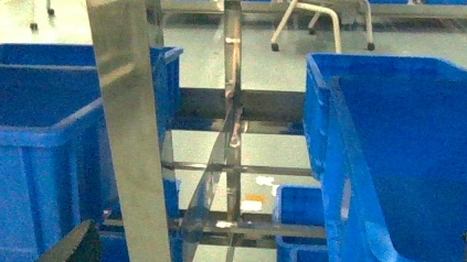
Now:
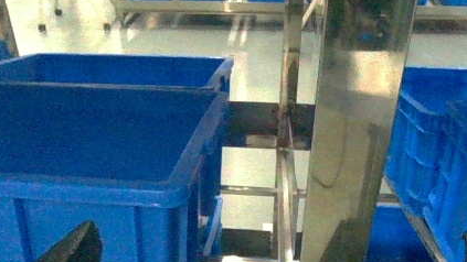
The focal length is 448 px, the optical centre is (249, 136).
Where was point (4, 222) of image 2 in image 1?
out of view
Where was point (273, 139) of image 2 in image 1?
[223, 121]
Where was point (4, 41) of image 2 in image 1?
out of view
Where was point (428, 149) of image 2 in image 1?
[325, 120]
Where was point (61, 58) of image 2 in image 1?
[24, 47]
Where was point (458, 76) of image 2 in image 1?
[392, 62]
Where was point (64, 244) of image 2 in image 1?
on the gripper
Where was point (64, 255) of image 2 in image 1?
on the gripper
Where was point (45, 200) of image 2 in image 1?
out of view
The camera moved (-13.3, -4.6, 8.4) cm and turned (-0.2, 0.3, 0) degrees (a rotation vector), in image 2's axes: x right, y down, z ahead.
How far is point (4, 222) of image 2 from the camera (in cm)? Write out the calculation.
In image 1: out of view, so can't triangulate
Estimated depth: about 36.6 cm
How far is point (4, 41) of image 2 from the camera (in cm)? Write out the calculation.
In image 1: out of view, so can't triangulate
Estimated depth: about 99.2 cm
